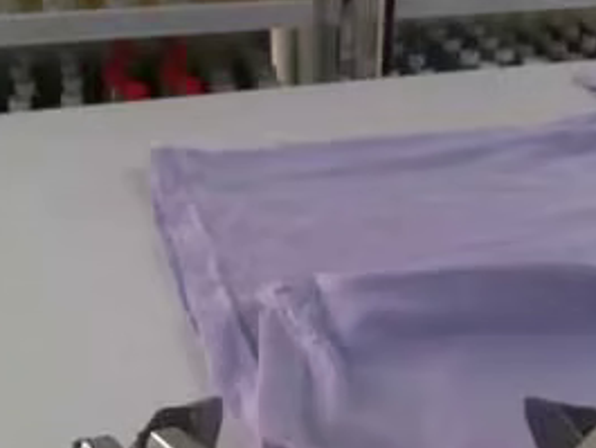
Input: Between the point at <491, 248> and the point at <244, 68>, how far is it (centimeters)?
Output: About 92.6 centimeters
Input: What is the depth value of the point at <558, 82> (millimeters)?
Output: About 574 millimeters
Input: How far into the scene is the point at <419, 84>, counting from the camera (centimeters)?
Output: About 56.3 centimeters
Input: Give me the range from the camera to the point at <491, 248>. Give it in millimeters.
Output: About 366 millimeters
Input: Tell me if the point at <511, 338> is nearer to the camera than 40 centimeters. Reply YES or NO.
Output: YES
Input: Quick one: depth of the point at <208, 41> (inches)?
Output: About 49.1 inches
